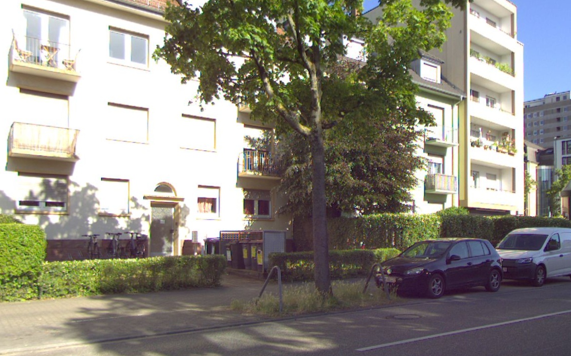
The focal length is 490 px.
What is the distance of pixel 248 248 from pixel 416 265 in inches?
268

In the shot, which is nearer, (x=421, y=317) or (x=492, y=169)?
(x=421, y=317)

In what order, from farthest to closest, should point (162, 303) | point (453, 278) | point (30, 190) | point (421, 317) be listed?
point (30, 190) → point (453, 278) → point (162, 303) → point (421, 317)

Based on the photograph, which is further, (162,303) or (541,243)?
(541,243)

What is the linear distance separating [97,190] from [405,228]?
12264 millimetres

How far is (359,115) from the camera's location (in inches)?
489

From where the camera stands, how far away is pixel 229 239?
17.8m

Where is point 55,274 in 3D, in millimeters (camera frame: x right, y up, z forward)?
(-5553, -2240, 11755)

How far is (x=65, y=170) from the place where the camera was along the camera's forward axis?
18841 millimetres

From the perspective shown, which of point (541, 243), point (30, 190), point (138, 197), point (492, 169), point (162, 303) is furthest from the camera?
point (492, 169)

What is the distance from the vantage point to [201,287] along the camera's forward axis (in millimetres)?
13358

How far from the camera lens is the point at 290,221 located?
2458 cm

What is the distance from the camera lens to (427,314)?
29.2 feet

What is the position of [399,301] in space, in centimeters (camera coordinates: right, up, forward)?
(261, -272, 1099)

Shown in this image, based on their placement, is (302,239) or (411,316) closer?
(411,316)

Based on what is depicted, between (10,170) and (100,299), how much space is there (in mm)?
9539

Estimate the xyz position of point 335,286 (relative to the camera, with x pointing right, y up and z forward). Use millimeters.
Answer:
(1207, -2516, 11565)

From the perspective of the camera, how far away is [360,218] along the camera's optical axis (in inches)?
801

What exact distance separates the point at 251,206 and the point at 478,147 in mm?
18209

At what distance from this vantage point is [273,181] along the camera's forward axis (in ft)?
79.8

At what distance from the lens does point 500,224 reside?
23.3m

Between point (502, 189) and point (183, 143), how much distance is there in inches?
964

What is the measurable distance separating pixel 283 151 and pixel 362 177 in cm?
382
